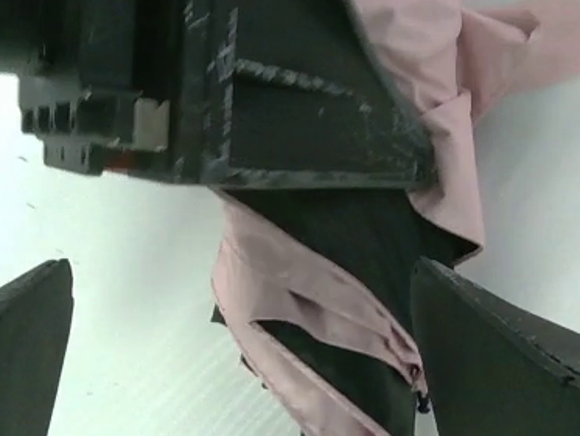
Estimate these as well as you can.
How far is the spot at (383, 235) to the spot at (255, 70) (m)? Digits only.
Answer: 0.068
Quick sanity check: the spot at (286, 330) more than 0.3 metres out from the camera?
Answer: Nope.
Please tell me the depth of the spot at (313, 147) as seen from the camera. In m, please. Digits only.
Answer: 0.155
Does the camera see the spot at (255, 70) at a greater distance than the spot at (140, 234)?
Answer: Nope.
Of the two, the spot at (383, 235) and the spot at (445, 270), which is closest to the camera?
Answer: spot at (445, 270)
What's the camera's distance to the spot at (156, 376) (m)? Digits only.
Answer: 0.234
